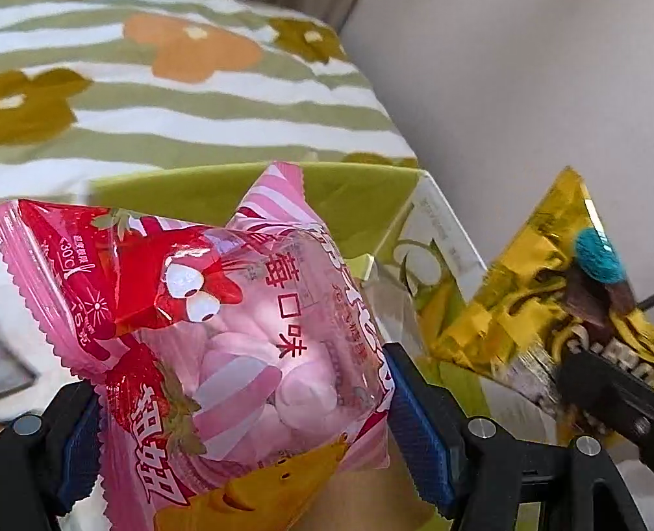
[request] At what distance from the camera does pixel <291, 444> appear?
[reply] Roughly 7.3 cm
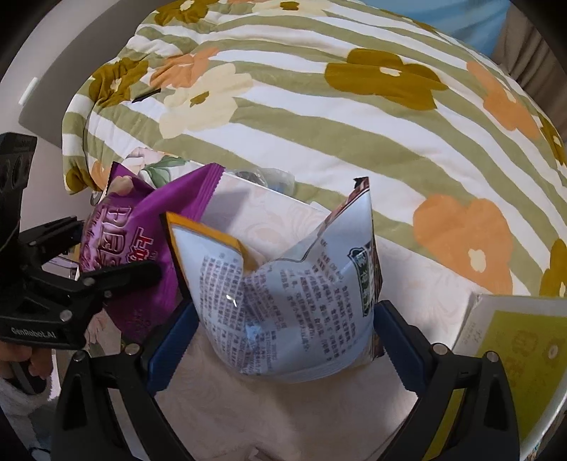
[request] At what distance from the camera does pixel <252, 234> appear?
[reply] Roughly 15.9 cm
